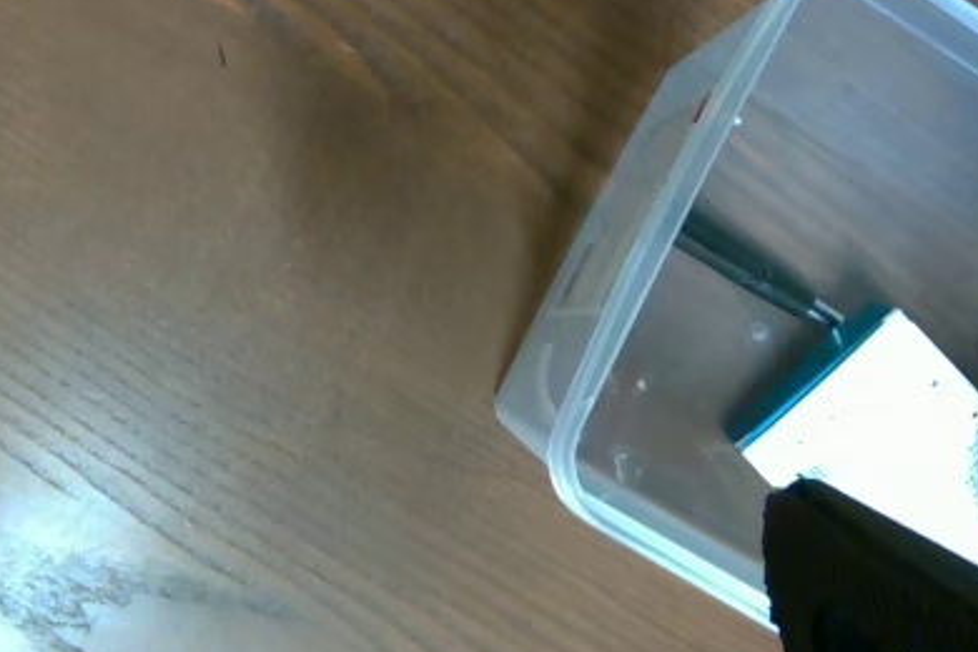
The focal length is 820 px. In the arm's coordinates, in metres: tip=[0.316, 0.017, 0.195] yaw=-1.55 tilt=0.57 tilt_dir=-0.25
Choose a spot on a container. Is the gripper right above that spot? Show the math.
Container: at (949, 181)
Spot straight below the gripper: (279, 376)
Gap right in the picture: about 0.283 m
Gap up in the picture: about 0.081 m
Picture right, in the arm's axes = (cos(yaw), sin(yaw)) = (cos(-1.55), sin(-1.55)) = (0.021, -1.000)
Picture up, in the arm's axes = (-sin(yaw), cos(yaw)) = (1.000, 0.021)
Move = gap right * picture right + gap up * picture up = 0.283 * (0.021, -1.000) + 0.081 * (1.000, 0.021) = (0.087, -0.281) m
Goal = tip + move = (0.316, 0.017) + (0.087, -0.281) = (0.403, -0.264) m
Distance to move = sqrt(0.087^2 + (-0.281)^2) = 0.294 m
Lined up (within 0.02 m)? 0.294 >= 0.02, so no
